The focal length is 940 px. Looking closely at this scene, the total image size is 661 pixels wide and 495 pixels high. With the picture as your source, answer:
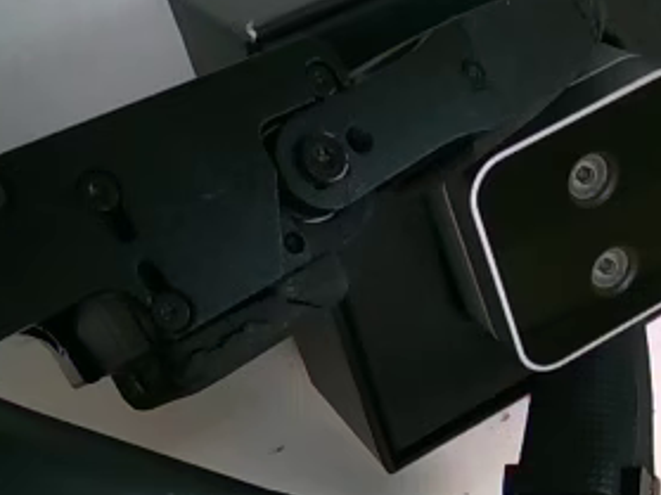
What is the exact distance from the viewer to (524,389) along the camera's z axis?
0.182 m

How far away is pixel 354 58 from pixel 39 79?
5.4cm

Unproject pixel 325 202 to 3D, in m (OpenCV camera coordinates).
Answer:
(0.000, -0.004, 0.093)

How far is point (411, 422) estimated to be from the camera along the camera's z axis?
0.172 meters

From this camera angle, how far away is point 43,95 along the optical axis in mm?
158

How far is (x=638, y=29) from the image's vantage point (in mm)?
157

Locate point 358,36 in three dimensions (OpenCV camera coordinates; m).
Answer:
(0.004, -0.029, 0.134)

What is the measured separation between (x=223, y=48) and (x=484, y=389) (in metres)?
0.080

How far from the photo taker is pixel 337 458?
225 millimetres

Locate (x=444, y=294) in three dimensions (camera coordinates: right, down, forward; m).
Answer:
(0.020, 0.008, 0.162)

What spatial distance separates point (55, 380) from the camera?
7.06 inches

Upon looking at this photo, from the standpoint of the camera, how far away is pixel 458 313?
0.165 meters

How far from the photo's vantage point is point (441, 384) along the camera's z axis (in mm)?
172

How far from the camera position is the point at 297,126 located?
0.300ft
